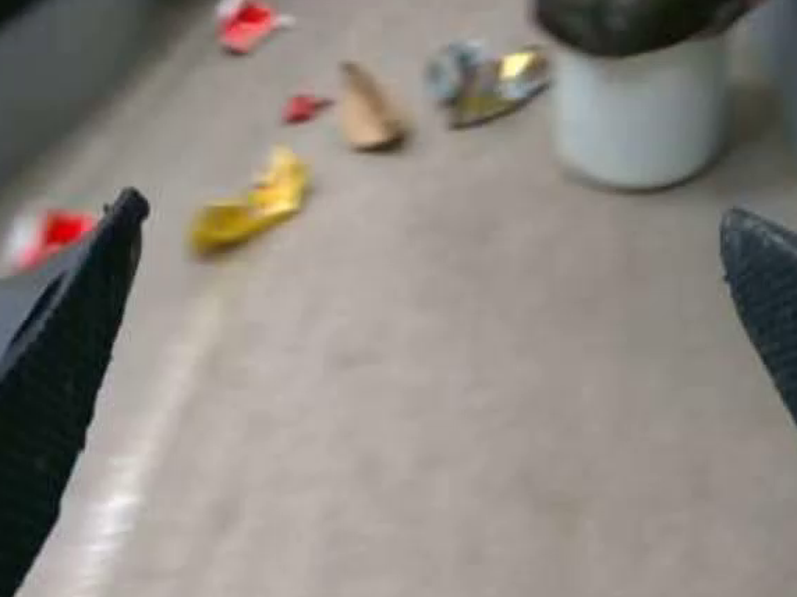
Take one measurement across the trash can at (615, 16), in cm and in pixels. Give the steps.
Real size ≈ 22.1 cm
Edges: (537, 16), (737, 16)
Apparent size = 737 − 537 = 200 px
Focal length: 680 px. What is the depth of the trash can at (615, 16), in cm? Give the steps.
Depth = focal length × real size ÷ apparent size = 680 × 22.1 ÷ 200 = 75.1 cm
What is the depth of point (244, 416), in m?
0.68
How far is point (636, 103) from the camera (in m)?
0.79
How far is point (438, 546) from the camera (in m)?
0.54
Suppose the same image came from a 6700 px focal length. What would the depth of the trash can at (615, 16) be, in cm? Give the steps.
Depth = focal length × real size ÷ apparent size = 6700 × 22.1 ÷ 200 = 740.4 cm
